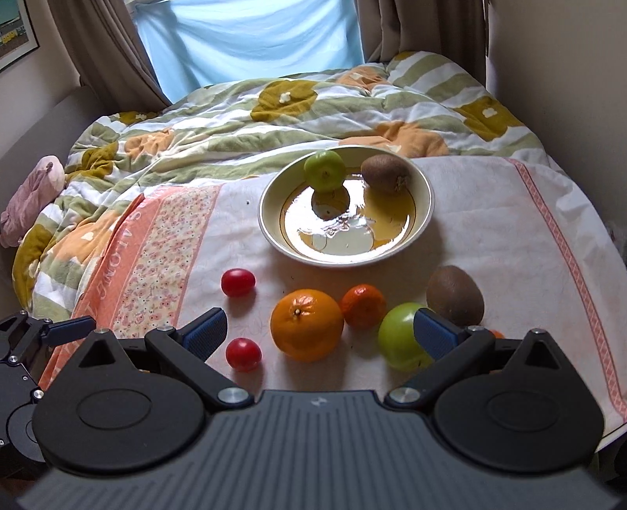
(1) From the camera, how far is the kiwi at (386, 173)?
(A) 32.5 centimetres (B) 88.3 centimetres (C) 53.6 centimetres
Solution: A
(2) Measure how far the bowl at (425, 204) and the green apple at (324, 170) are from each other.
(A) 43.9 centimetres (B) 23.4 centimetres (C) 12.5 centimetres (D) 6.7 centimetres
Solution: C
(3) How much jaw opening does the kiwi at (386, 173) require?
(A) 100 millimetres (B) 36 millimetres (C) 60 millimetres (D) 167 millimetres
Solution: C
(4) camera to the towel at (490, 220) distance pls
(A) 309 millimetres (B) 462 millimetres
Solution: A
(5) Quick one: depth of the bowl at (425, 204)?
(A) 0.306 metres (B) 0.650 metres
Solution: A
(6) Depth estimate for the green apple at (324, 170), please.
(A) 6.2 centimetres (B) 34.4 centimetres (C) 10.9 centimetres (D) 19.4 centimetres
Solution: B
